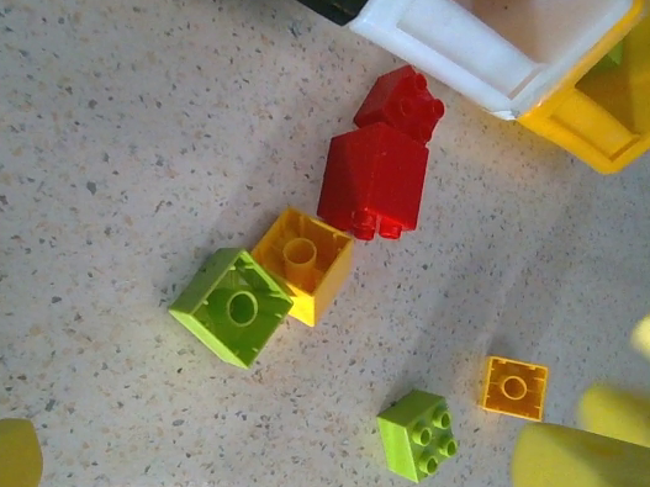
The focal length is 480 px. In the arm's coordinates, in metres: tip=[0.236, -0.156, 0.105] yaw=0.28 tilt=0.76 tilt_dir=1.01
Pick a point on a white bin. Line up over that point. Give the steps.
White bin: pixel (440, 30)
Going straight down, the gripper lands at: (120, 366)
Error right in the picture ≈ 0.123 m
Error up in the picture ≈ 0.137 m
Picture right, in the arm's axes = (cos(yaw), sin(yaw)) = (cos(0.28), sin(0.28)) = (0.961, 0.276)
Picture up, in the arm's axes = (-sin(yaw), cos(yaw)) = (-0.276, 0.961)
Move = error right · picture right + error up · picture up = 0.123 · (0.961, 0.276) + 0.137 · (-0.276, 0.961) = (0.080, 0.166) m
Target = tip + move = (0.236, -0.156) + (0.080, 0.166) = (0.316, 0.010) m
Length of the move = √(0.080² + 0.166²) = 0.184 m
Lined up to begin with (within 0.02 m)? 0.184 ≥ 0.02, so no
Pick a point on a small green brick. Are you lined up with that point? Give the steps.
Small green brick: pixel (415, 434)
Going straight down, the gripper lands at: (120, 366)
Error right in the picture ≈ 0.133 m
Error up in the picture ≈ -0.043 m
Picture right, in the arm's axes = (cos(yaw), sin(yaw)) = (cos(0.28), sin(0.28)) = (0.961, 0.276)
Picture up, in the arm's axes = (-sin(yaw), cos(yaw)) = (-0.276, 0.961)
Move = error right · picture right + error up · picture up = 0.133 · (0.961, 0.276) + (-0.043) · (-0.276, 0.961) = (0.140, -0.005) m
Target = tip + move = (0.236, -0.156) + (0.140, -0.005) = (0.376, -0.161) m
Length of the move = √(0.140² + (-0.005)²) = 0.140 m
Lined up (within 0.02 m)? 0.140 ≥ 0.02, so no
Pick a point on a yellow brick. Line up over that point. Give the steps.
Yellow brick: pixel (301, 263)
Going straight down, the gripper lands at: (120, 366)
Error right in the picture ≈ 0.068 m
Error up in the picture ≈ 0.037 m
Picture right, in the arm's axes = (cos(yaw), sin(yaw)) = (cos(0.28), sin(0.28)) = (0.961, 0.276)
Picture up, in the arm's axes = (-sin(yaw), cos(yaw)) = (-0.276, 0.961)
Move = error right · picture right + error up · picture up = 0.068 · (0.961, 0.276) + 0.037 · (-0.276, 0.961) = (0.055, 0.054) m
Target = tip + move = (0.236, -0.156) + (0.055, 0.054) = (0.291, -0.102) m
Length of the move = √(0.055² + 0.054²) = 0.077 m
Lined up to begin with (within 0.02 m)? 0.077 ≥ 0.02, so no
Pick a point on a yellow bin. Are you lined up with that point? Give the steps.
Yellow bin: pixel (582, 128)
Going straight down, the gripper lands at: (120, 366)
Error right in the picture ≈ 0.254 m
Error up in the picture ≈ 0.117 m
Picture right, in the arm's axes = (cos(yaw), sin(yaw)) = (cos(0.28), sin(0.28)) = (0.961, 0.276)
Picture up, in the arm's axes = (-sin(yaw), cos(yaw)) = (-0.276, 0.961)
Move = error right · picture right + error up · picture up = 0.254 · (0.961, 0.276) + 0.117 · (-0.276, 0.961) = (0.212, 0.183) m
Target = tip + move = (0.236, -0.156) + (0.212, 0.183) = (0.448, 0.027) m
Length of the move = √(0.212² + 0.183²) = 0.280 m
Lined up (within 0.02 m)? 0.280 ≥ 0.02, so no
